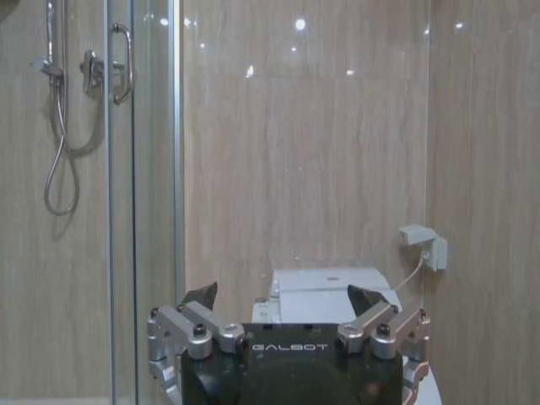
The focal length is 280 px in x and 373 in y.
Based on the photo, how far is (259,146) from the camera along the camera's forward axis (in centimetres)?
114.0

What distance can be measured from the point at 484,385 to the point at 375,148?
2.368 feet

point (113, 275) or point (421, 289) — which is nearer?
point (113, 275)

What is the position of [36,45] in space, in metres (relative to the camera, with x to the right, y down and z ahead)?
(-0.874, -0.444, 1.017)

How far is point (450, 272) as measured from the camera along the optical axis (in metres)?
1.016

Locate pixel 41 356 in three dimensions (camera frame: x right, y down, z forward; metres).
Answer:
(-0.889, 0.444, 1.053)

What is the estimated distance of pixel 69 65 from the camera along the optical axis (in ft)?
3.295

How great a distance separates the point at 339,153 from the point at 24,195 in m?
1.249

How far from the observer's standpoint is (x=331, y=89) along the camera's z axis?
44.93 inches

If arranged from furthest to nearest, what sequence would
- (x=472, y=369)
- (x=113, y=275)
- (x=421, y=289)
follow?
(x=421, y=289) > (x=472, y=369) > (x=113, y=275)

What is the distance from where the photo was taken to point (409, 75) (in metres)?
1.149

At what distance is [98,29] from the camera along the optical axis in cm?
98.5

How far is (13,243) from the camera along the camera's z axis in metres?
1.043

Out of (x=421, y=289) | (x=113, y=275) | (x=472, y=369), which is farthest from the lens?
(x=421, y=289)

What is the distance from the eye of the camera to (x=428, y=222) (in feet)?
3.758

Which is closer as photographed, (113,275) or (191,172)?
(113,275)

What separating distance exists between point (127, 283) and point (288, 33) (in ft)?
3.004

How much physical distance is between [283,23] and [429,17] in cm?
61.8

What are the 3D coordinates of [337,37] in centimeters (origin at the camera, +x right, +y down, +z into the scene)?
(27.3, -52.0, 113.0)

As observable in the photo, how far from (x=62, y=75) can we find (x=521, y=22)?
1.461 metres

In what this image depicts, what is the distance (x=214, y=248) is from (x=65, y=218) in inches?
22.62

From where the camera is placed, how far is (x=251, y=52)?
111.8 centimetres

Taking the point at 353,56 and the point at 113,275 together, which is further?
the point at 353,56
